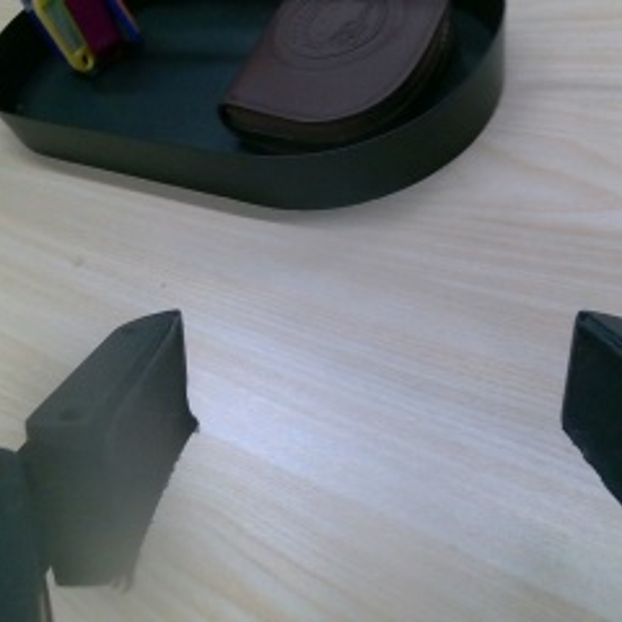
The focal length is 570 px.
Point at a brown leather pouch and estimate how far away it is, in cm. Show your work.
Position in the image: (348, 58)
Edge pixels: (239, 73), (436, 73)
Apparent size = 436 - 239 = 197 px
Actual size ≈ 8.6 cm
Depth = focal length * actual size / apparent size = 570 * 8.6 / 197 = 24.9 cm
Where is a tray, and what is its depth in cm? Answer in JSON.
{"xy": [125, 104], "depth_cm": 31.1}
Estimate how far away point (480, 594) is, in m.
0.14
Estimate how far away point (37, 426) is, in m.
0.07
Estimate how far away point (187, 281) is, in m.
0.23
